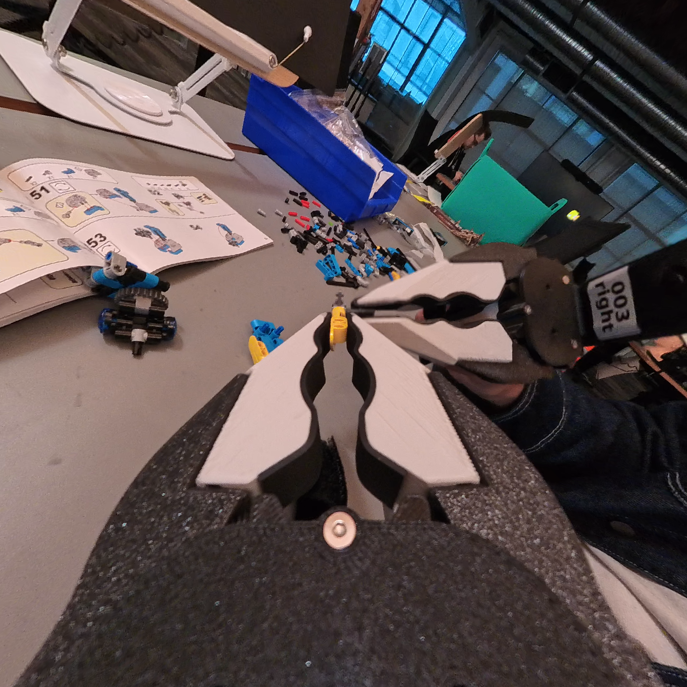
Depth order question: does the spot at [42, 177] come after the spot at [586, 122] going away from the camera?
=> No
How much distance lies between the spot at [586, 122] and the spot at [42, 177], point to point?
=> 292 inches
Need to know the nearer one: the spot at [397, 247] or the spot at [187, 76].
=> The spot at [397, 247]
